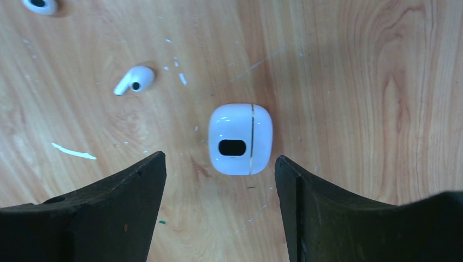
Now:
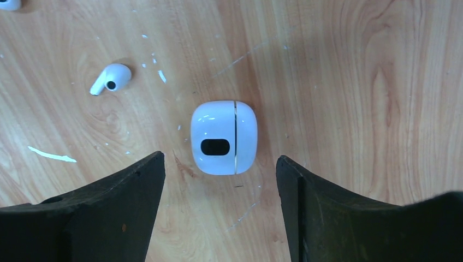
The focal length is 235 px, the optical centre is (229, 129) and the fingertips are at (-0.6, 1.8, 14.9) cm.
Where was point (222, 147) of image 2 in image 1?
[239, 148]
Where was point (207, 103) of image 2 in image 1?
[225, 106]
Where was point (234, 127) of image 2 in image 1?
[251, 129]
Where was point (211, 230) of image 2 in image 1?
[222, 230]
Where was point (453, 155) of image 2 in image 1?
[461, 162]
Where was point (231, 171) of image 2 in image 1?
[246, 171]
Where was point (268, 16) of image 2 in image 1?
[286, 24]
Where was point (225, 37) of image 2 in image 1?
[244, 43]
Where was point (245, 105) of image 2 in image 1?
[262, 108]
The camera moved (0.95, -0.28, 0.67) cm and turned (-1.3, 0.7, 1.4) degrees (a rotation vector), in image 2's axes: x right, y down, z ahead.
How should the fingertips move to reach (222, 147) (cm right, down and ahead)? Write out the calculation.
Match in image 1: (239, 148)
Lens distortion: small
Without the rotation = (239, 148) rotated by (1.3, -0.7, -1.4) degrees = (237, 142)
Shift in x = 237 - 222 = 15 px
Pixels from centre = 237 - 229 = 8 px
Depth = (focal length * move right - pixels from centre * move ahead) / shift = (235 * 0.95 - 8 * 0.67) / 15 = (223.25 - 5.36) / 15 = 217.89 / 15 = 14.5 cm
Right of the camera = (x - centre x) * depth / focal length = (222 - 229) * 14.5 / 235 = -0.4 cm
Down from the camera = (y - centre y) * depth / focal length = (147 - 129) * 14.5 / 235 = 1.1 cm
From the fingertips = (right, down, depth) - fingertips = (-0.4, 1.1, 14.5) - (-0.6, 1.8, 14.9) = (0.2, -0.7, -0.4) cm
Is that point where the fingertips would close? yes
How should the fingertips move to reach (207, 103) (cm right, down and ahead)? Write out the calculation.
Match in image 1: (225, 106)
Lens distortion: small
Without the rotation = (225, 106) rotated by (1.3, -0.7, -1.4) degrees = (221, 101)
Shift in x = 221 - 207 = 14 px
Pixels from centre = 221 - 229 = -8 px
Depth = (focal length * move right - pixels from centre * move ahead) / shift = (235 * 0.95 - (-8) * 0.67) / 14 = (223.25 - (-5.36)) / 14 = 228.61 / 14 = 16.3 cm
Right of the camera = (x - centre x) * depth / focal length = (207 - 229) * 16.3 / 235 = -1.5 cm
Down from the camera = (y - centre y) * depth / focal length = (103 - 129) * 16.3 / 235 = -1.8 cm
From the fingertips = (right, down, depth) - fingertips = (-1.5, -1.8, 16.3) - (-0.6, 1.8, 14.9) = (-0.9, -3.6, 1.4) cm
Is that point where the fingertips would close? no
